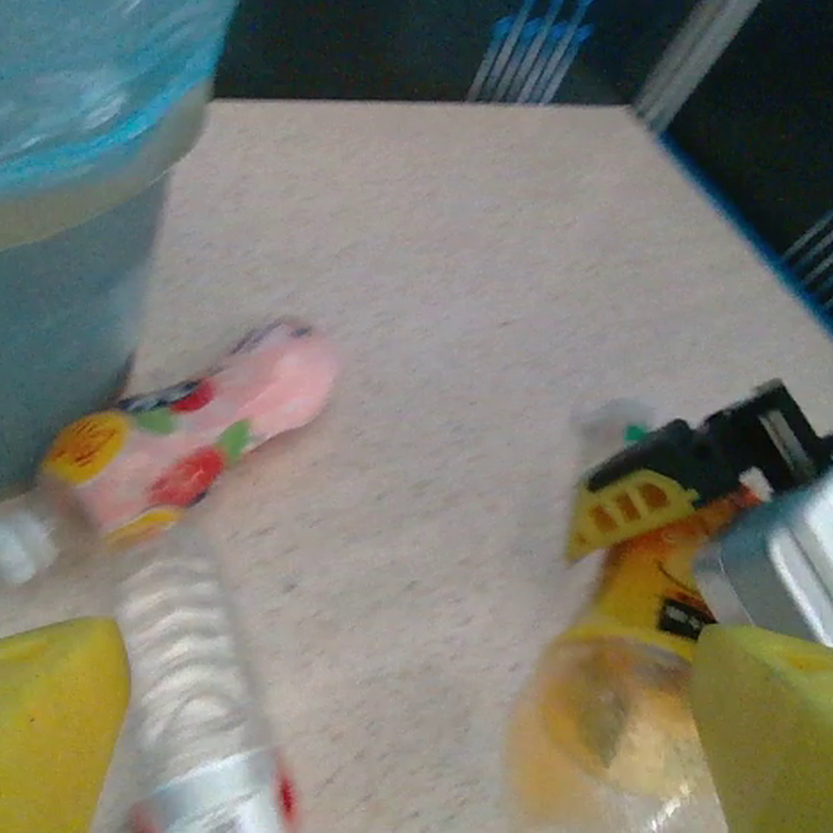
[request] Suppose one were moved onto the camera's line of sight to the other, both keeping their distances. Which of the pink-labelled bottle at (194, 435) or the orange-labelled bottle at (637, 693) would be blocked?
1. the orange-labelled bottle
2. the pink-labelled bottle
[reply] 2
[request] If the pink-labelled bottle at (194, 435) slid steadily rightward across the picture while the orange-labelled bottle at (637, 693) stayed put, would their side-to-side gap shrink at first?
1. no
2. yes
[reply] 2
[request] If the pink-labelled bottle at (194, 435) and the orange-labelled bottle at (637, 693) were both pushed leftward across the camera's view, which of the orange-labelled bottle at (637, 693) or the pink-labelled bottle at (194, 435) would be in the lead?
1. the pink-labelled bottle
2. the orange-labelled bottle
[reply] 1
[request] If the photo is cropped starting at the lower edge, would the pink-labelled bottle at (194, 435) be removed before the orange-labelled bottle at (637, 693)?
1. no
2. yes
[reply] 1
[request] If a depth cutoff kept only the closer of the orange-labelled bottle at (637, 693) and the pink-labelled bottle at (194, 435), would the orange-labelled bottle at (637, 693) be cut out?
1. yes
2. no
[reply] 2
